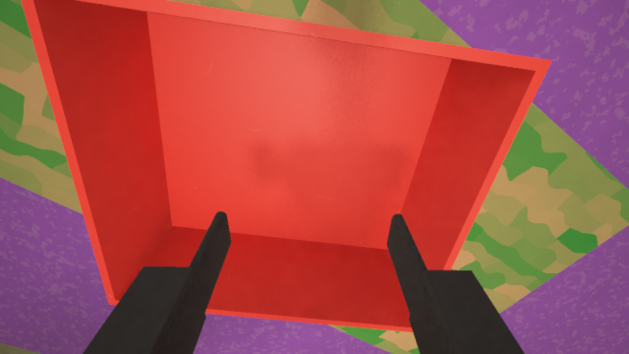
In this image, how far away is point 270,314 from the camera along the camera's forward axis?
0.194 metres

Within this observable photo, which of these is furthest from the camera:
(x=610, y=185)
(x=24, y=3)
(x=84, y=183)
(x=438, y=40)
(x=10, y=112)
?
(x=610, y=185)

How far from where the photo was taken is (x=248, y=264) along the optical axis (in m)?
0.233

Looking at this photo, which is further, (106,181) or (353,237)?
(353,237)

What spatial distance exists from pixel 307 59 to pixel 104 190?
15.5 cm

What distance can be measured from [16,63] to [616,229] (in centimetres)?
53.3

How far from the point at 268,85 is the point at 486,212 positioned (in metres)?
0.228

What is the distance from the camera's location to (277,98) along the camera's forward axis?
0.209 m

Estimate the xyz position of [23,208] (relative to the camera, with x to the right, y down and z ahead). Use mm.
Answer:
(-275, 30, 260)

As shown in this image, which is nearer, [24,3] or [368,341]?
[24,3]

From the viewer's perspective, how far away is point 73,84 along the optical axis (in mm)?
133

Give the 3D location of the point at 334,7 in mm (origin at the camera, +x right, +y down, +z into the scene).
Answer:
(14, -114, 185)

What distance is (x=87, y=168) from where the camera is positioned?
14.9 centimetres

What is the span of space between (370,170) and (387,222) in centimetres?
5.9

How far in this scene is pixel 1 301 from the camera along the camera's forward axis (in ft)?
1.039

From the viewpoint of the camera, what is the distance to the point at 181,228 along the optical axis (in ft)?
0.856

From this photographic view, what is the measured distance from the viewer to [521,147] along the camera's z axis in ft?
0.751
